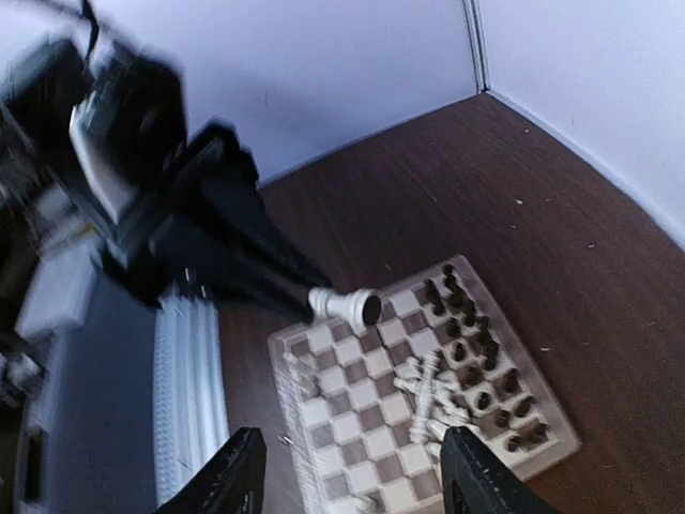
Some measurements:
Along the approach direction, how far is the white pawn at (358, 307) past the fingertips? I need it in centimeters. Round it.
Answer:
6 cm.
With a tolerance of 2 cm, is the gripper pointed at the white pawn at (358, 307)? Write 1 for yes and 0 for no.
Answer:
1
